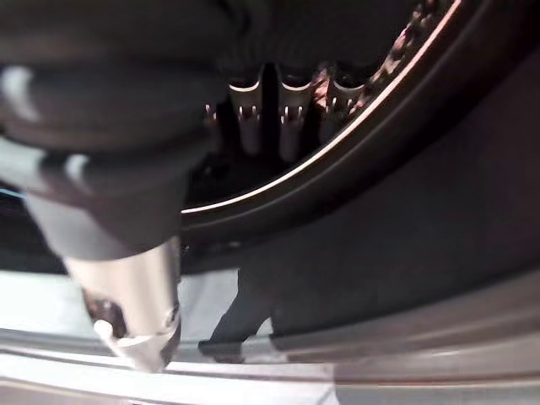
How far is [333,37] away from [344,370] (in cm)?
11.9

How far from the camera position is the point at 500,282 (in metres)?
0.083

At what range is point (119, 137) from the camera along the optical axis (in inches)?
2.01

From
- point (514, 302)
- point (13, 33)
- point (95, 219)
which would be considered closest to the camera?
point (13, 33)

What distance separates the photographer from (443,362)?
97mm

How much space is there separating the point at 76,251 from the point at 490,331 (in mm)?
129

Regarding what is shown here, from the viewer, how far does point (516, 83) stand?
98 millimetres

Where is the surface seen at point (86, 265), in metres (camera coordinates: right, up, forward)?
(-0.044, -0.013, 0.068)

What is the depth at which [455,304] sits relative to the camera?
3.56 inches

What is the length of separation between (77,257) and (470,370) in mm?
137

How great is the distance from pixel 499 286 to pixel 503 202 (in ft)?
0.095

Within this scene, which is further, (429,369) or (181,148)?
(429,369)

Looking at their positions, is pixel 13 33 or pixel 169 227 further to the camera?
pixel 169 227

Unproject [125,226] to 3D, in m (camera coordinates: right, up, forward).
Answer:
(-0.031, -0.003, 0.063)

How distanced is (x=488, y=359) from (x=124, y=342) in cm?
12.5

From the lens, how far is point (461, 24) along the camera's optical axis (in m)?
0.103

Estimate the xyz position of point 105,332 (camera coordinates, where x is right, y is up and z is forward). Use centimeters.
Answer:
(-4.7, -3.6, 8.2)

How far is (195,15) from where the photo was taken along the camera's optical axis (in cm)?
4.6

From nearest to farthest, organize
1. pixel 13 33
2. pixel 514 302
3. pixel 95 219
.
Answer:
1. pixel 13 33
2. pixel 95 219
3. pixel 514 302

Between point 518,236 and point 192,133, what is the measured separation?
103 millimetres

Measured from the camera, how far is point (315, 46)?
0.068 meters

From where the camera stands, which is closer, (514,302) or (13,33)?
(13,33)

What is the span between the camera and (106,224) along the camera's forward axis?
61mm
